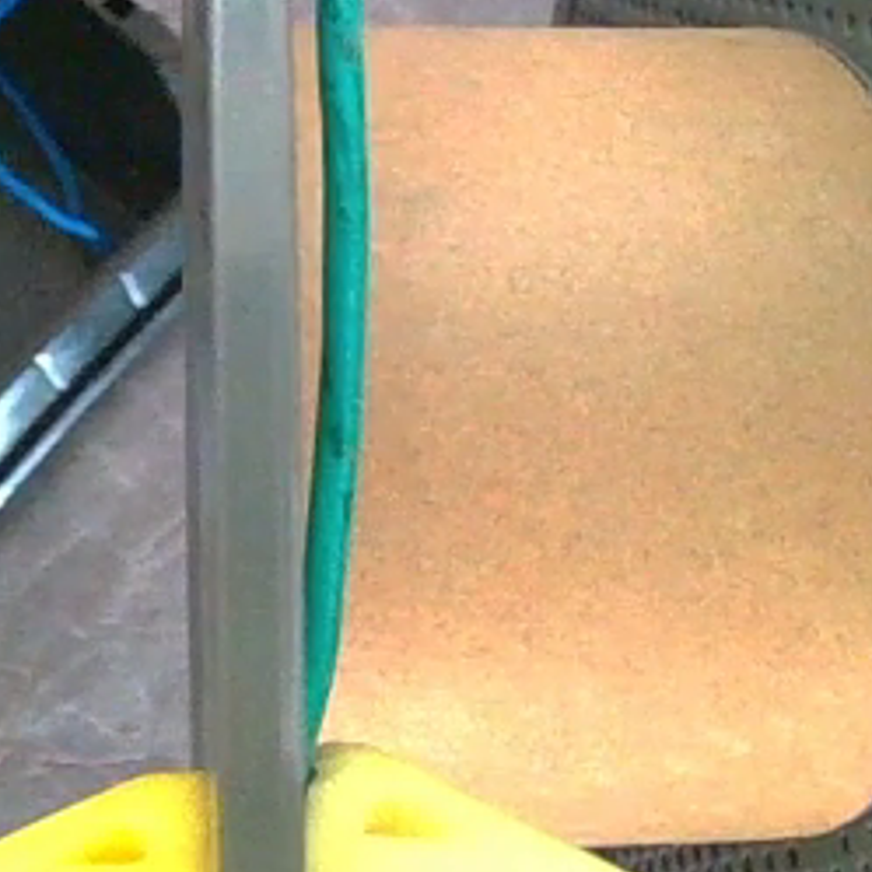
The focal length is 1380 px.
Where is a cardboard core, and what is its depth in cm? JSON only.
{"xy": [667, 492], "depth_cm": 11.0}
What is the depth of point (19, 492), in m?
0.37
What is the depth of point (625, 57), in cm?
13.0
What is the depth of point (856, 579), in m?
0.11
